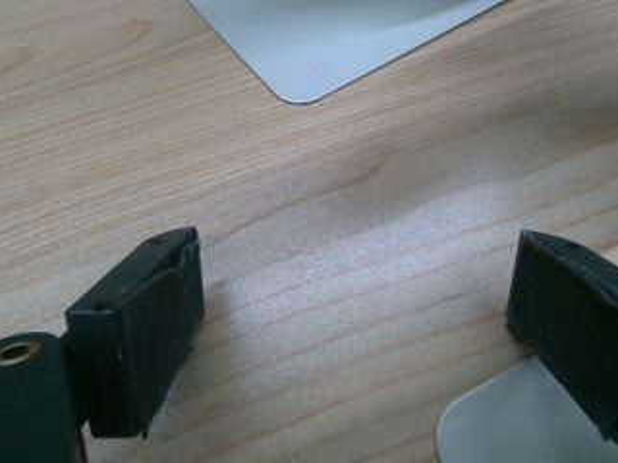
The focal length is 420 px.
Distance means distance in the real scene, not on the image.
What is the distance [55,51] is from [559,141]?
0.569 ft

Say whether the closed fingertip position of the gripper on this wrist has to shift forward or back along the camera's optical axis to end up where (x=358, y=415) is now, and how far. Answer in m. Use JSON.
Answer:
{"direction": "back", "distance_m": 0.021}

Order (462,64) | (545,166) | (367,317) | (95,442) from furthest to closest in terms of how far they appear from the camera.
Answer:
(462,64) > (545,166) > (367,317) > (95,442)

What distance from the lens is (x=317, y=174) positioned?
0.123 meters

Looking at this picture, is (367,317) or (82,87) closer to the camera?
(367,317)

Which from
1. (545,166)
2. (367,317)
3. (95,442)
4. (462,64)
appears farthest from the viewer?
(462,64)

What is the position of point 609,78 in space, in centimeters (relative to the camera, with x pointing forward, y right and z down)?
(14.1, 10.3, -5.3)

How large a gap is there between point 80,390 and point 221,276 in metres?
0.048

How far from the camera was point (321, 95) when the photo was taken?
0.453ft

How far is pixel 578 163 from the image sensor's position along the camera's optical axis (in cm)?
12.4

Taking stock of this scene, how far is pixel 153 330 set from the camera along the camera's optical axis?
7.0 cm

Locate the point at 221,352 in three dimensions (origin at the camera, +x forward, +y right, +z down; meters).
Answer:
(0.099, -0.021, 0.028)

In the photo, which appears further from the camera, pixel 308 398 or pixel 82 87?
pixel 82 87

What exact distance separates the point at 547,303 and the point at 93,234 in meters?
0.111

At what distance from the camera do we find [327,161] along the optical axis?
125 mm

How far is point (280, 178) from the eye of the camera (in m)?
0.123

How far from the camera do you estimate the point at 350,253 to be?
0.111m

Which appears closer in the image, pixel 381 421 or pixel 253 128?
pixel 381 421

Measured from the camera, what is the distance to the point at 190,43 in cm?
15.1

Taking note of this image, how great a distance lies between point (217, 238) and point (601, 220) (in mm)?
106

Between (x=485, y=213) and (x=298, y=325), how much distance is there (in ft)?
0.199

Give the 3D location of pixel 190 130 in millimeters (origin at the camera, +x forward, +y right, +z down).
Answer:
(132, -37, -32)

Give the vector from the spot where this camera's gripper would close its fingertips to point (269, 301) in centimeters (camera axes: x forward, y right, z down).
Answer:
(-0.9, -2.1, 1.0)

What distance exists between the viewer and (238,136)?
0.130m

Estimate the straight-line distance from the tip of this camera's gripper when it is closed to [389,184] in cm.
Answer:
2.6

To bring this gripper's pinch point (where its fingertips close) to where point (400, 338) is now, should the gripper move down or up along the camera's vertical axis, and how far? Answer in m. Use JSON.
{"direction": "down", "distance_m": 0.018}

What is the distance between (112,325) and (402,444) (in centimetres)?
6.5
